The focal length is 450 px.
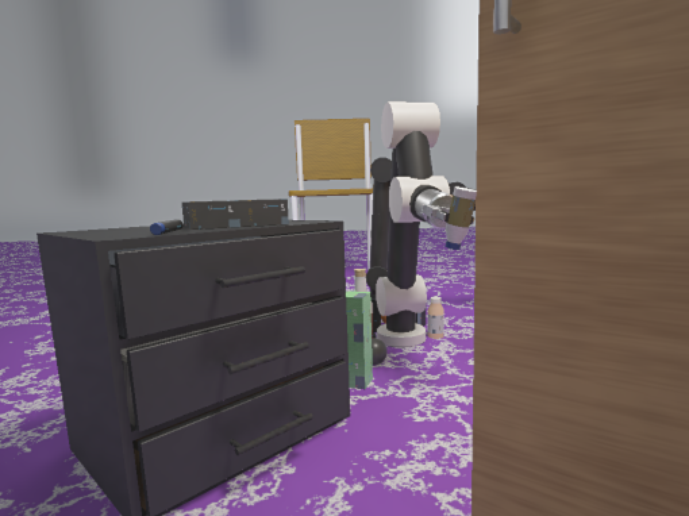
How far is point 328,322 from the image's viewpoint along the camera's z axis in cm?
77.8

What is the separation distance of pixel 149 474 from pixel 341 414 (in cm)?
34.7

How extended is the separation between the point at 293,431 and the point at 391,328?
58.0 centimetres

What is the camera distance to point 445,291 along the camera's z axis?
1.942 m

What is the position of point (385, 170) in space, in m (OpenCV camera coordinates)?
(0.136, -0.283, 1.459)

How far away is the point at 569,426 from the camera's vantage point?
1.113ft

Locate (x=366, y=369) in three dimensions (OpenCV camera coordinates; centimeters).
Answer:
(5.0, 24.7, 97.7)

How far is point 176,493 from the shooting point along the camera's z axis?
1.966ft

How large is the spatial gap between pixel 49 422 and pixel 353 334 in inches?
24.65

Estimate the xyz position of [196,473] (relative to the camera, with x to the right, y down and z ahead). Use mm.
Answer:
(-206, 302, 618)

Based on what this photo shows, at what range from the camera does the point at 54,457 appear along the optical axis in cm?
75.7

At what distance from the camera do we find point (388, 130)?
111.0 cm

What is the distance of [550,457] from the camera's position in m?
0.351

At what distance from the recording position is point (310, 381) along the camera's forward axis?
0.756 metres

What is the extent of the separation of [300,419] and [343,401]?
13.5 cm

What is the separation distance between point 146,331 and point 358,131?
213.1cm

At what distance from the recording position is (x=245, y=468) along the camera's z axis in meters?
0.675
